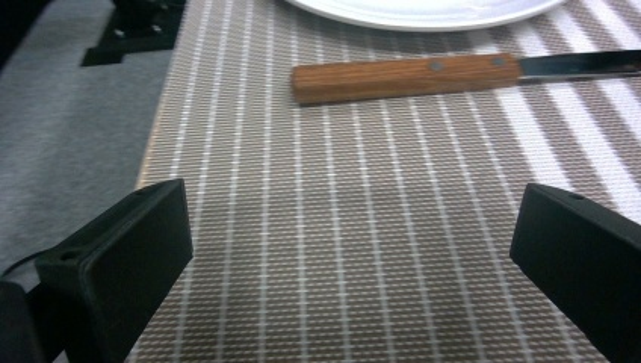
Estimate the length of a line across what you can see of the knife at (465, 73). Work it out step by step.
True span: about 1.5 cm
Edges: (464, 55), (467, 89)
Span in the image = sqrt((467 - 464)^2 + (89 - 55)^2) = 34 px
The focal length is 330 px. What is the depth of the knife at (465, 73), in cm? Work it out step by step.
Depth = focal length * true span / span in the image = 330 * 1.5 / 34 = 14.6 cm
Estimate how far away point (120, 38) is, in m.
1.203
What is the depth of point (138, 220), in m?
0.066
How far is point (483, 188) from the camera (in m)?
0.122
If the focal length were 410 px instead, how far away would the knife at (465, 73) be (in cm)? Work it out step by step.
Depth = focal length * true span / span in the image = 410 * 1.5 / 34 = 18.1 cm
